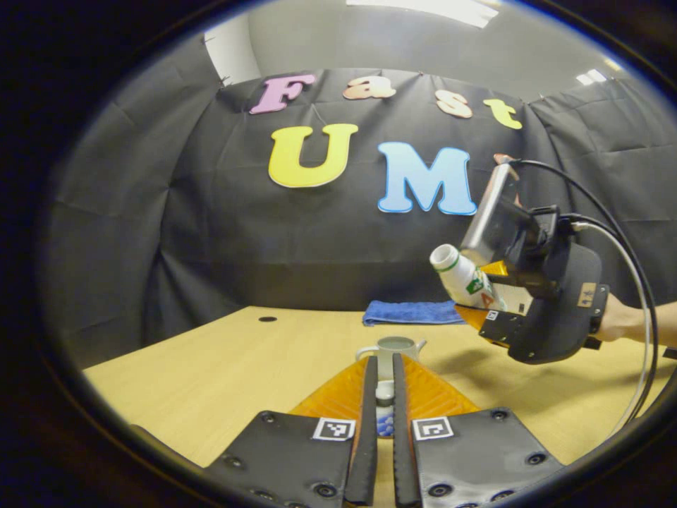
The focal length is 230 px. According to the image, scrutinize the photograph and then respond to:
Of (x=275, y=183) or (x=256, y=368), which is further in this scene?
(x=275, y=183)

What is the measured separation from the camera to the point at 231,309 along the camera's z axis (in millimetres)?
826

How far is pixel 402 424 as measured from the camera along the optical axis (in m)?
0.062

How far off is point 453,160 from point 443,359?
0.819 m

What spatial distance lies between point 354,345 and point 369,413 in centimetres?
44.3

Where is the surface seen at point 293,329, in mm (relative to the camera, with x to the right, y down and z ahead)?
(-137, 240, 607)

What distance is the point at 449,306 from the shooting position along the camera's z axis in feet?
2.159

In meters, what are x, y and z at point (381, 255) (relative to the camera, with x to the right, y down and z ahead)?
(0.147, 0.004, 0.756)

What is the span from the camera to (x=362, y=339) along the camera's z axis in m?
0.520

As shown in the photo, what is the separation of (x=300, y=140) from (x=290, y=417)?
973mm

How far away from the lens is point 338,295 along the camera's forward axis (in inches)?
31.15

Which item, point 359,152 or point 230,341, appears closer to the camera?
point 230,341

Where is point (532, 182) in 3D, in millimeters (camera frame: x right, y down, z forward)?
(845, -387, 685)

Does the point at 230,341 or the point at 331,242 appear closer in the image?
the point at 230,341

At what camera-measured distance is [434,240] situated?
73.4cm

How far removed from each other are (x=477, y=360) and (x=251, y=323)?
2.039ft

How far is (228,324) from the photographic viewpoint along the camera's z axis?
61.5 cm

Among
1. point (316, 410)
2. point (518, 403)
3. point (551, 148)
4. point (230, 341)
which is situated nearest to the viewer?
point (316, 410)

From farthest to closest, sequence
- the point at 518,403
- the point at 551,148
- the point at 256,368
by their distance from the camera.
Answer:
the point at 551,148, the point at 256,368, the point at 518,403

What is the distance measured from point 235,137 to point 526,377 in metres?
1.326

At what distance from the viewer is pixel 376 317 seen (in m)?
0.649

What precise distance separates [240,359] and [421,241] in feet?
2.218

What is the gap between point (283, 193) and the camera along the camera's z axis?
2.567 ft
